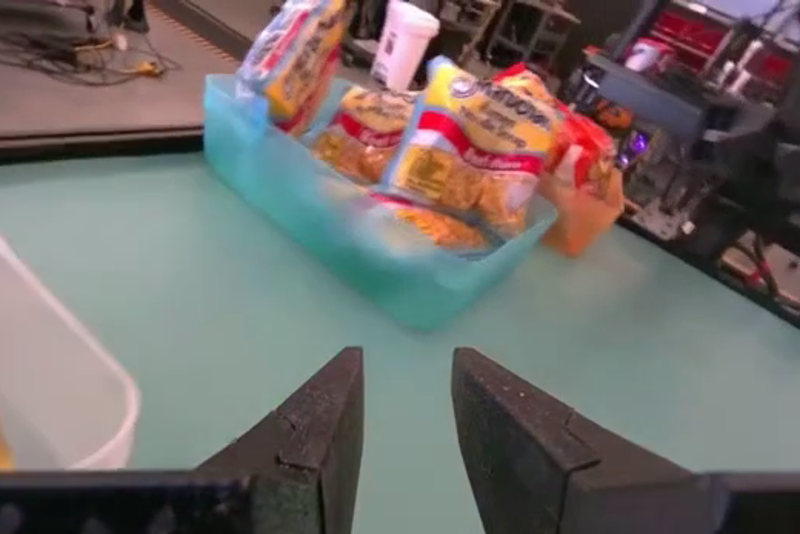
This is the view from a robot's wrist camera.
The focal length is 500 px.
Making a two-panel strip of the packet at pixel x=468, y=163 and the multicoloured pack at pixel x=286, y=70 arranged as they are in the photo, which panel goes on the right, the multicoloured pack at pixel x=286, y=70 or the packet at pixel x=468, y=163?
the packet

Compared with the packet at pixel x=468, y=163, which side edge of the frame is the multicoloured pack at pixel x=286, y=70 closer to, right or left?
left

If the screen darkens row by row starting at the bottom, which of the multicoloured pack at pixel x=286, y=70 or the packet at pixel x=468, y=163 goes dark first?
the packet

